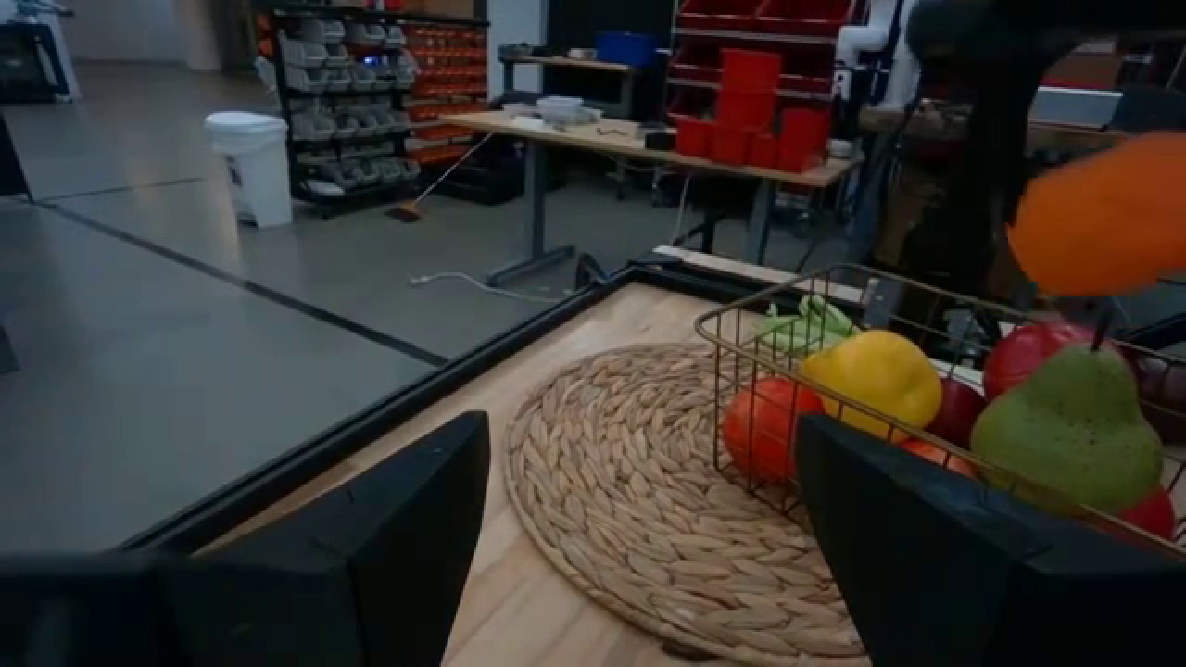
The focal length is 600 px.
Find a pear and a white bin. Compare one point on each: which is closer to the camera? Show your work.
Pear: at (1064, 432), depth ≈ 30.3 cm
White bin: at (249, 136), depth ≈ 338.3 cm
Compare the depths: 30.3 < 338.3
Closer: pear
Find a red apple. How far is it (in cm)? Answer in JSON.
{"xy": [960, 406], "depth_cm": 41.5}
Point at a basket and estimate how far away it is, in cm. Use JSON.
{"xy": [953, 323], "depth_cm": 69.5}
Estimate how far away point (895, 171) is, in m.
2.36
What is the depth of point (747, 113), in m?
2.18
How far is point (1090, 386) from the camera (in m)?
0.30
